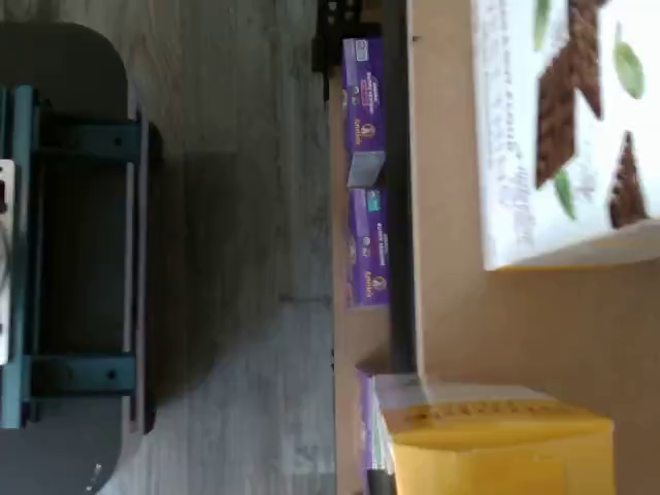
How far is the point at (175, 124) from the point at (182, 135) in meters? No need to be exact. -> 0.02 meters
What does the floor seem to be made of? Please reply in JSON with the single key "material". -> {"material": "wood or wood-look planks"}
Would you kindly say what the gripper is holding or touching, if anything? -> Apparently a yellow-orange box
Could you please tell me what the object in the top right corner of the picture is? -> A mostly white box
